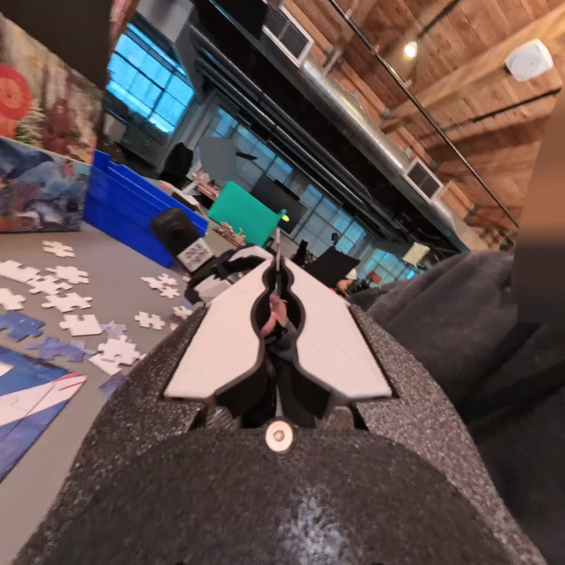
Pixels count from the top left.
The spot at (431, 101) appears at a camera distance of 9.0 feet.
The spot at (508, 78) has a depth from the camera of 7.6 feet.
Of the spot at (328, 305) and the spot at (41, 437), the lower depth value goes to the spot at (328, 305).
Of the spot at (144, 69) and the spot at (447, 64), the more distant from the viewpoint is the spot at (144, 69).
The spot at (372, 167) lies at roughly 15.4 feet from the camera.
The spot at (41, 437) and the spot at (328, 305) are 0.7 feet apart.
